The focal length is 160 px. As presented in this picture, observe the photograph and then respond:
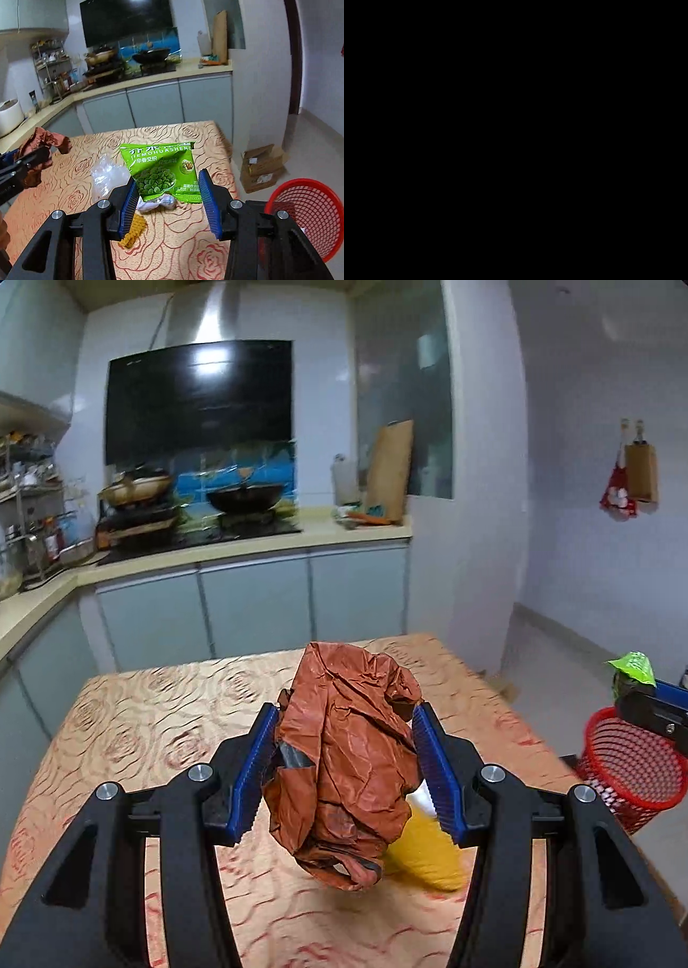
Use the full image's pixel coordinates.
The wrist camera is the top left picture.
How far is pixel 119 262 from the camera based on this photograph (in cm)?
19.8

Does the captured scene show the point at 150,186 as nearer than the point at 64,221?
No

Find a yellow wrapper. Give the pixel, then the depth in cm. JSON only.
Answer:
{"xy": [134, 232], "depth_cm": 24.1}

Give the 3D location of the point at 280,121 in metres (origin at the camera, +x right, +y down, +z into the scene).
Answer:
(0.731, -0.119, 0.907)

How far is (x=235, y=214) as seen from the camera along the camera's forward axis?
0.069 m

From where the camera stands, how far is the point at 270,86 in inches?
30.87

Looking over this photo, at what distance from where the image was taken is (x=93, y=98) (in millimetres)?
1051

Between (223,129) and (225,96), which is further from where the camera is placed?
(223,129)

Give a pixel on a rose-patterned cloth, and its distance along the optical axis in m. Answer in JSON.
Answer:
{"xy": [185, 263], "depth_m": 0.190}

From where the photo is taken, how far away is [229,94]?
1.081 meters

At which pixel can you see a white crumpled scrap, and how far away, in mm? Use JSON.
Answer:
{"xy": [155, 203], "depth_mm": 267}

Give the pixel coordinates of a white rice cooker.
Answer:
[6,117]

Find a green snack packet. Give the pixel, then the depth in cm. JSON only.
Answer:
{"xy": [164, 171], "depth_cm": 11.1}

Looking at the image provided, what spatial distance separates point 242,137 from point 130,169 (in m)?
1.101

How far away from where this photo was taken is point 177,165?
0.114 meters

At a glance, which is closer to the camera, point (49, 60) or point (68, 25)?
point (49, 60)

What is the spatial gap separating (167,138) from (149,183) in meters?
0.400

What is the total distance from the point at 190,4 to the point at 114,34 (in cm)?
77.9

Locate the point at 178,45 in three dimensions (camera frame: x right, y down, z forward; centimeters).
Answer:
(6.0, -91.1, 136.3)

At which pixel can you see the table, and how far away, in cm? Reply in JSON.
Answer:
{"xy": [171, 248], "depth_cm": 21.6}

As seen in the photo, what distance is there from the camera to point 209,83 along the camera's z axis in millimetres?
1042

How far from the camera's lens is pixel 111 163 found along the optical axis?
0.291m

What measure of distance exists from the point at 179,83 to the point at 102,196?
93.2 cm
